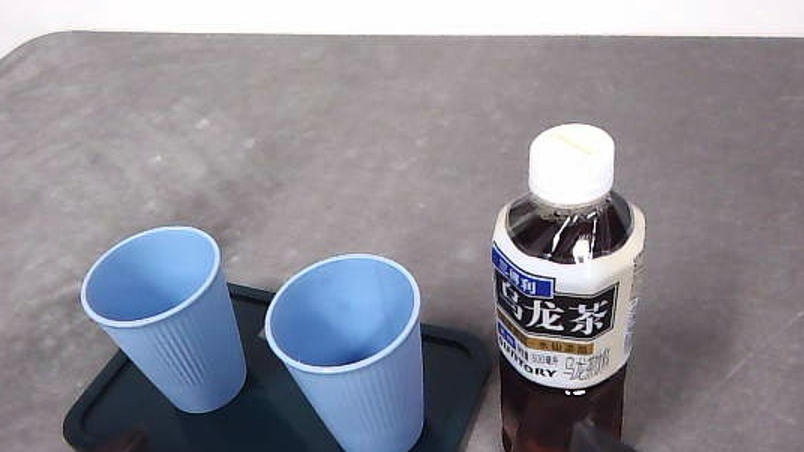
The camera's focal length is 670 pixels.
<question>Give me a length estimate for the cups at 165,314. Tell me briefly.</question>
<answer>My estimate is 4.7 in.</answer>
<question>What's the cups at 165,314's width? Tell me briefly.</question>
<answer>2.9 in or so.</answer>
